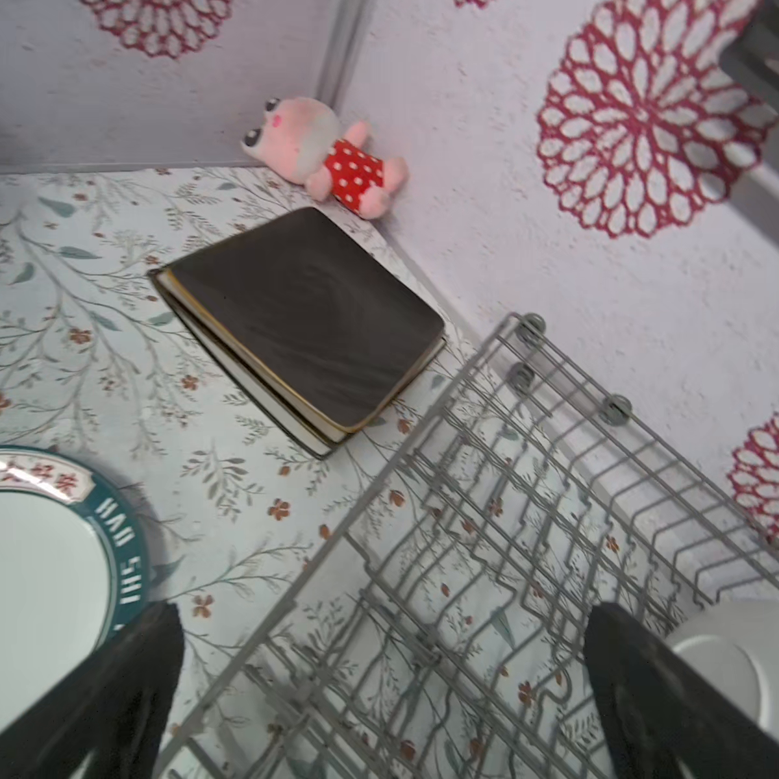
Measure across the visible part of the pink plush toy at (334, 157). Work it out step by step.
True span: about 18.7 cm
Opposite edges: (265, 112), (391, 194)
Apparent span = sqrt((391 - 265)^2 + (194 - 112)^2) = 150 px
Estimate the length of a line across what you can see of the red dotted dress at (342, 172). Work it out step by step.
True span: about 6.5 cm
Opposite edges: (324, 162), (369, 187)
Apparent span = sqrt((369 - 324)^2 + (187 - 162)^2) = 51 px
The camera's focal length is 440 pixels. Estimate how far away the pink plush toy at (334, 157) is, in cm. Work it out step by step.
Depth = focal length * true span / apparent span = 440 * 18.7 / 150 = 54.9 cm
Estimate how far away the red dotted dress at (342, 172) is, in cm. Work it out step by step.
Depth = focal length * true span / apparent span = 440 * 6.5 / 51 = 56.1 cm
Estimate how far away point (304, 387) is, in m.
0.346
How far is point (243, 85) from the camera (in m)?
0.577
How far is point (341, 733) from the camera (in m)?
0.270
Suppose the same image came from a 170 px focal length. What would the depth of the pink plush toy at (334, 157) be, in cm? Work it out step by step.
Depth = focal length * true span / apparent span = 170 * 18.7 / 150 = 21.2 cm
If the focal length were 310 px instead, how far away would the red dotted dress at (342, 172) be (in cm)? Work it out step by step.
Depth = focal length * true span / apparent span = 310 * 6.5 / 51 = 39.5 cm
